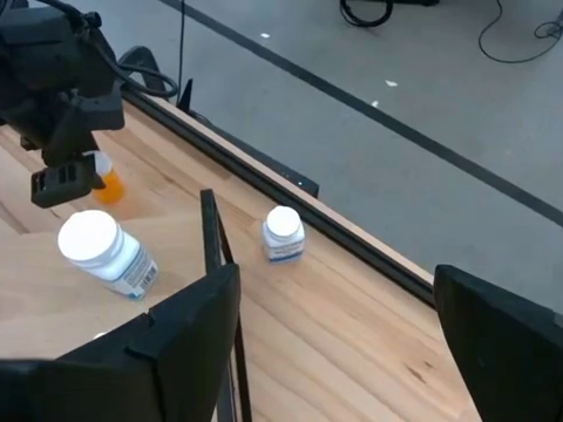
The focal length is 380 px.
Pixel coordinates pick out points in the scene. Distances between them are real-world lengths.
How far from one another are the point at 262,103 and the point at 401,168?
70.6cm

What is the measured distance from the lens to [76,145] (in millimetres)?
425

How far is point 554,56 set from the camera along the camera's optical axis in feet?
6.493

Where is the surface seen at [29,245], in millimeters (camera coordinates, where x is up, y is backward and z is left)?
(-31, -358, 228)

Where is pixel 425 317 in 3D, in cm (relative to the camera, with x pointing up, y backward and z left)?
(-13.5, -47.1, -18.3)

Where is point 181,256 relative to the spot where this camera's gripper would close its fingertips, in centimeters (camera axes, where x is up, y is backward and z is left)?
(-2.2, -24.4, 10.8)

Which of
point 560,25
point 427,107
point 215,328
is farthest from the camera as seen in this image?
point 560,25

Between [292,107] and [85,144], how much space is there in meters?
1.418

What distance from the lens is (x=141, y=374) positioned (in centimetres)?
5.6

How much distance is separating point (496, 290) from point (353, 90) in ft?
6.145

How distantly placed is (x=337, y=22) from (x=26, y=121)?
201.9cm

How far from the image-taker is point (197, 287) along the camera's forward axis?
0.294 ft

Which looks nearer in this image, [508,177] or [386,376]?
[386,376]

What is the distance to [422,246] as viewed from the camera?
142.4 centimetres

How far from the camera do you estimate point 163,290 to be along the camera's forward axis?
337 millimetres

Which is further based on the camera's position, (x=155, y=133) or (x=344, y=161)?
(x=344, y=161)

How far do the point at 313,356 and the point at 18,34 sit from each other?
16.74 inches

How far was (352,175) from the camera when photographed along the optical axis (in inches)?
62.44

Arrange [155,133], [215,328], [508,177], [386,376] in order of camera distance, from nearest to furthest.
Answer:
[215,328]
[386,376]
[155,133]
[508,177]

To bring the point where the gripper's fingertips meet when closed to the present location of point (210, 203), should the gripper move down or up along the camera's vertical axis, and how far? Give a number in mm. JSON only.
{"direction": "up", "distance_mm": 26}

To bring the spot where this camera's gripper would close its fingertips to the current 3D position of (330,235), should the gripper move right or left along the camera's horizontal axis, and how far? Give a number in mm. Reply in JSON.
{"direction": "right", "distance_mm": 50}

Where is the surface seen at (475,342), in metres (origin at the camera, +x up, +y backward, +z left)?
(-0.030, -0.082, -0.044)

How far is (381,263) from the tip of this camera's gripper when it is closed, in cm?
40.8

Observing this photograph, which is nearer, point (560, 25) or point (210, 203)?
point (210, 203)

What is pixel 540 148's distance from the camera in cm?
167.1

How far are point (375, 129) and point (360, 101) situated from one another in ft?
0.597

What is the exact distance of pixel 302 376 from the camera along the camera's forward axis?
0.439m
